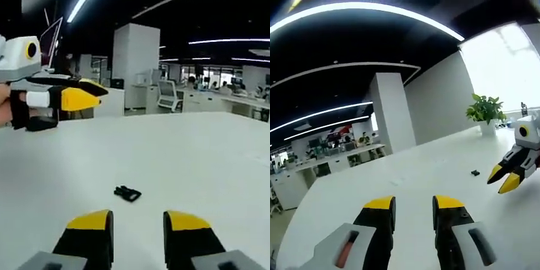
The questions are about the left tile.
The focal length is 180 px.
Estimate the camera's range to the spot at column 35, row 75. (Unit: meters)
0.249 m.
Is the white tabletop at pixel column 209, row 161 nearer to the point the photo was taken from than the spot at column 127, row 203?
Nope.
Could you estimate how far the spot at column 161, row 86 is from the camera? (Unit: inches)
137.6 in.
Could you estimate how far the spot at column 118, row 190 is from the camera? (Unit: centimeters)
22.0 cm.
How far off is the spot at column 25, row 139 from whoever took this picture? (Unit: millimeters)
390 mm.
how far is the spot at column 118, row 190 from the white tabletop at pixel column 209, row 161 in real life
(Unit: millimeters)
189 mm.
